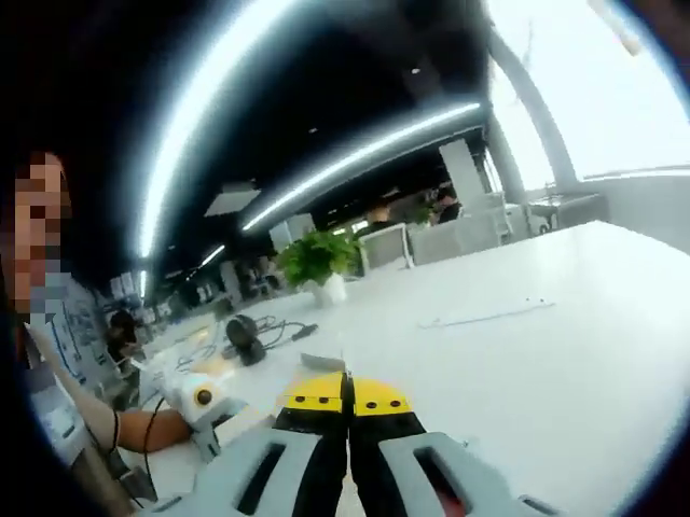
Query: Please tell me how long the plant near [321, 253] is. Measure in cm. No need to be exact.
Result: Around 30 cm
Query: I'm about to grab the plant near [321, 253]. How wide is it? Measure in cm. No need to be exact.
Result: Around 19 cm
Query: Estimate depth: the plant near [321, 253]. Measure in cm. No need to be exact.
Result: Around 86 cm
